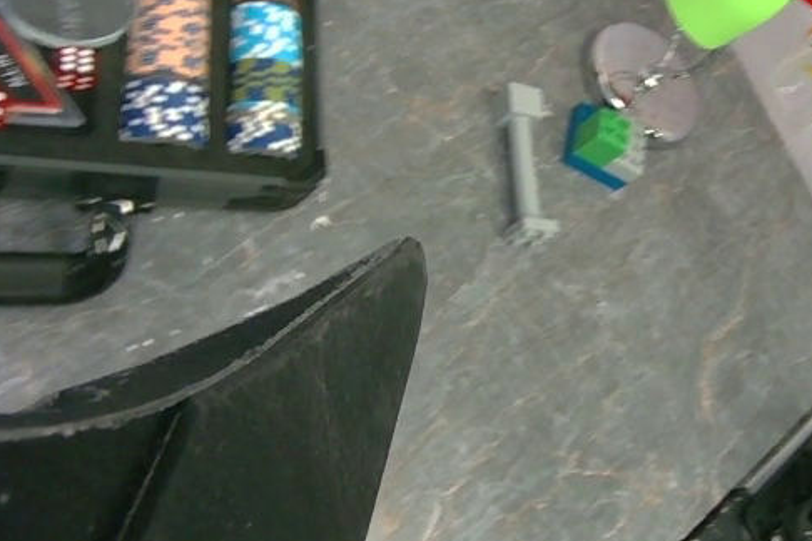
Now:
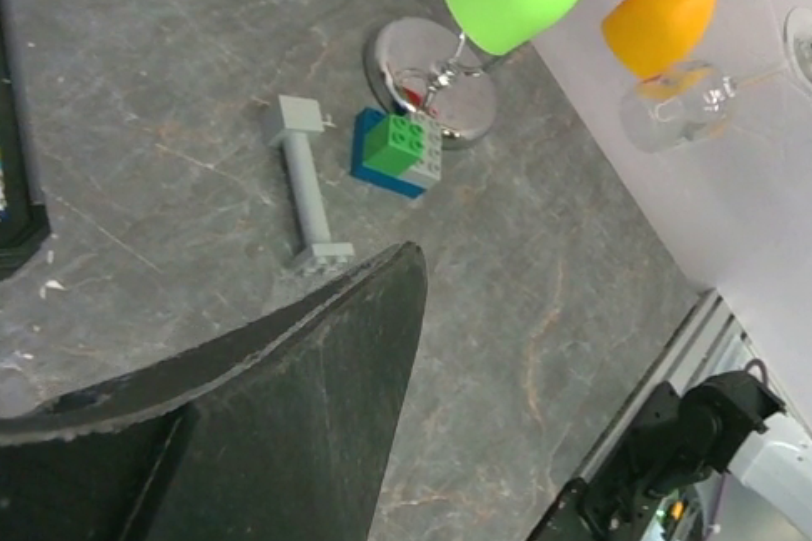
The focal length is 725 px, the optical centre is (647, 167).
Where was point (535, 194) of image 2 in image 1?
[728, 202]
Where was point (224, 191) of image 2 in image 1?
[456, 161]
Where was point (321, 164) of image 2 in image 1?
[538, 148]
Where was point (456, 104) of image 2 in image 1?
[661, 106]
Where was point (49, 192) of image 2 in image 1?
[327, 144]
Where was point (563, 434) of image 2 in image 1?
[733, 441]
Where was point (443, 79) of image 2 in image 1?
[651, 81]
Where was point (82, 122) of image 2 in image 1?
[356, 90]
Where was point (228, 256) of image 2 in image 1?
[454, 218]
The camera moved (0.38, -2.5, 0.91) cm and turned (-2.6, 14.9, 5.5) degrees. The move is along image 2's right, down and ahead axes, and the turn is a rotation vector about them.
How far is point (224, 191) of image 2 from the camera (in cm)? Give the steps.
Match in image 1: (456, 161)
Lens distortion: small
With the camera's turn undone = (456, 161) rotated by (2.6, -14.9, -5.5) degrees = (233, 156)
Shift in y = 156 - 191 = -35 px
Pixels from centre = 156 - 167 = -11 px
Depth = (focal length * move down - pixels from centre * move ahead) / shift = (725 * (-2.5) - (-11) * 0.91) / (-35) = (-1812.5 - (-10.01)) / (-35) = -1802.49 / (-35) = 51.5 cm
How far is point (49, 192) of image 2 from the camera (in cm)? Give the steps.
Match in image 1: (327, 144)
Lens distortion: too large to triangulate
Depth by eye: about 43.0 cm
